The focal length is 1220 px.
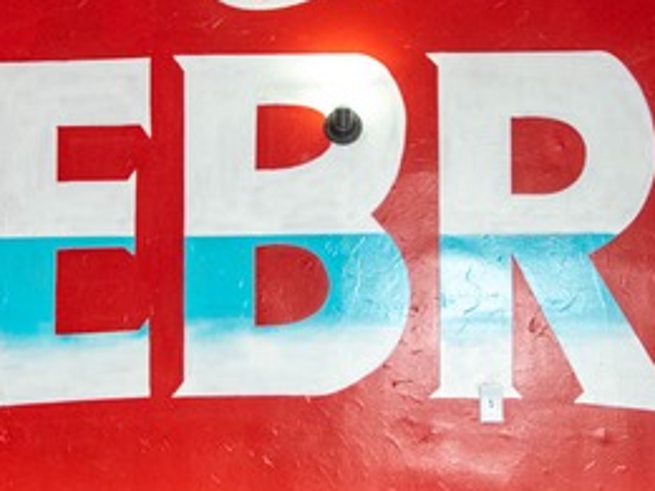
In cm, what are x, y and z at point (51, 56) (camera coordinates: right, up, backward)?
(-89, 61, -403)

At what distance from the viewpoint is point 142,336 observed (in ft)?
12.8

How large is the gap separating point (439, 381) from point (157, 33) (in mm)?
1447

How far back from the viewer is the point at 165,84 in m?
3.99

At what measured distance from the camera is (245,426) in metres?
3.87

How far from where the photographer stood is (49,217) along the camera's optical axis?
3.95 m

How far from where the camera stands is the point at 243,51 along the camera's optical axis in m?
4.01

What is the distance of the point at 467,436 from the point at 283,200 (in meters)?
0.95

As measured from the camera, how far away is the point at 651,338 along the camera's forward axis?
3.81m

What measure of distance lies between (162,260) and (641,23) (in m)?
1.71

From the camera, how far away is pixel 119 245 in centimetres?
392

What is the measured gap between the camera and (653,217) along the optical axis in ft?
12.6

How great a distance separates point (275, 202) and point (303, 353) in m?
0.49

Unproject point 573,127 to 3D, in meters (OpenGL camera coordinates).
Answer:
(0.78, 0.37, -3.90)

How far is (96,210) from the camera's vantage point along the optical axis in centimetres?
394

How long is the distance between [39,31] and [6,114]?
295 mm

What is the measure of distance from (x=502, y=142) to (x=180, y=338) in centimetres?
120

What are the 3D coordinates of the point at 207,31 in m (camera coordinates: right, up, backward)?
(-0.39, 0.69, -4.02)
